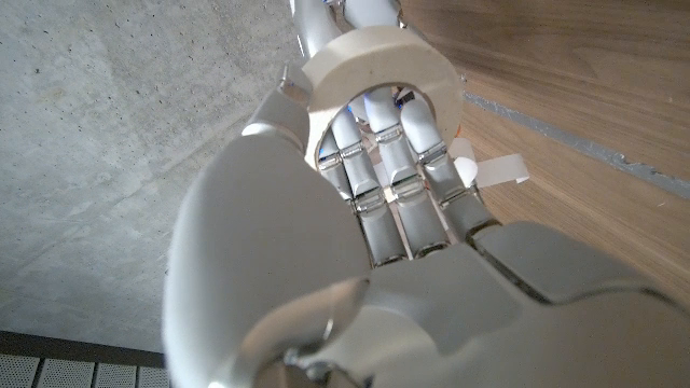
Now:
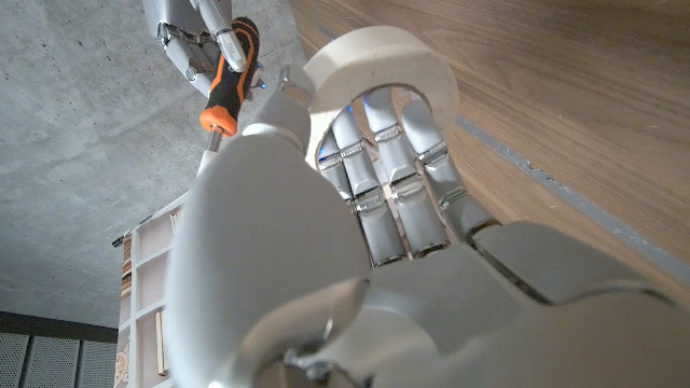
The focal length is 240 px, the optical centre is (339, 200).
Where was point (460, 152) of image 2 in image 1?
[524, 153]
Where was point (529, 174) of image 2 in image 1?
[624, 169]
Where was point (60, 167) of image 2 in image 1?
[121, 204]
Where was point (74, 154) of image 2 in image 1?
[132, 191]
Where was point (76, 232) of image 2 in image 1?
[133, 263]
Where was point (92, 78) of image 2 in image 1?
[147, 121]
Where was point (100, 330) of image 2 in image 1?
[153, 356]
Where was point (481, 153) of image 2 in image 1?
[553, 152]
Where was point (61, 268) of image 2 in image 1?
[121, 298]
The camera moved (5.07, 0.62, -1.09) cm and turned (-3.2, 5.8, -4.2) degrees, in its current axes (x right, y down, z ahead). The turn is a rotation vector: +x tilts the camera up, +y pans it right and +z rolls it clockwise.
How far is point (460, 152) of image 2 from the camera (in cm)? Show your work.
Same point in image 1: (524, 153)
Lens distortion: small
Corrected for the turn = (524, 153) rotated by (3.2, -5.8, 4.2) degrees = (493, 155)
Disparity in x = 493 − 460 = 33 px
Pixels from centre = 493 − 339 = 154 px
Depth = (focal length × move right − pixels from centre × move ahead) ÷ disparity = (240 × 5.07 − 154 × (-1.09)) ÷ 33 = (1216.8 − (-167.86)) ÷ 33 = 1384.66 ÷ 33 = 42.0 cm
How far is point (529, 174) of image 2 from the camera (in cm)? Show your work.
Same point in image 1: (624, 169)
Lens distortion: small
Corrected for the turn = (624, 169) rotated by (3.2, -5.8, 4.2) degrees = (575, 177)
Disparity in x = 575 − 529 = 46 px
Pixels from centre = 575 − 339 = 236 px
Depth = (focal length × move right − pixels from centre × move ahead) ÷ disparity = (240 × 5.07 − 236 × (-1.09)) ÷ 46 = (1216.8 − (-257.24)) ÷ 46 = 1474.04 ÷ 46 = 32.0 cm
